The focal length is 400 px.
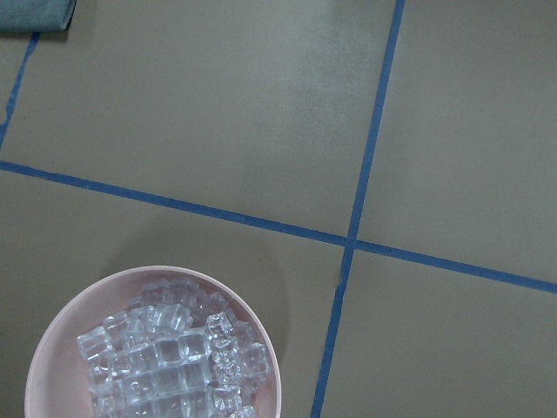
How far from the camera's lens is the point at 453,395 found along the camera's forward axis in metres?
0.402

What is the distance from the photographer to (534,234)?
425 millimetres

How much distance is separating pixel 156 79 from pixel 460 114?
343mm

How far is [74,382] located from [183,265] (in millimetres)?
143

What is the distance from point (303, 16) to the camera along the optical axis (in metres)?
0.466

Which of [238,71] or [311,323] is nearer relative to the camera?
[311,323]

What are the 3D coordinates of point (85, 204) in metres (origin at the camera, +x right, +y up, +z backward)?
(-0.210, 0.004, -0.436)

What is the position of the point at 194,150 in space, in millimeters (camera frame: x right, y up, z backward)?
(-94, 63, -443)

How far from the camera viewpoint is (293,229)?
429 millimetres

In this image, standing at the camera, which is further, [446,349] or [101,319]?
[446,349]

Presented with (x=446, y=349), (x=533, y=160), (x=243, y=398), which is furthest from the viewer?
(x=533, y=160)

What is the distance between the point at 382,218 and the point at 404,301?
8.9 centimetres

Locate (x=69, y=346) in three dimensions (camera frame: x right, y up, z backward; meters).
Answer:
(-0.184, -0.121, -0.352)

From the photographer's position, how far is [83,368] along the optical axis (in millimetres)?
367

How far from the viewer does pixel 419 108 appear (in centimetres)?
44.7

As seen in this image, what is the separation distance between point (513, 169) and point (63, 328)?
1.536 feet

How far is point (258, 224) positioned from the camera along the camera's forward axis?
43.0 centimetres

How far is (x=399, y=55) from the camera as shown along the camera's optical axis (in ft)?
1.500

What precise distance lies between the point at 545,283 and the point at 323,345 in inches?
9.45

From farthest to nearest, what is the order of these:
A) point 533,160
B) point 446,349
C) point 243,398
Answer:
point 533,160 → point 446,349 → point 243,398

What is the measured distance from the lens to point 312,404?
1.320 feet

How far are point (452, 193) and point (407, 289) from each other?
0.114 m
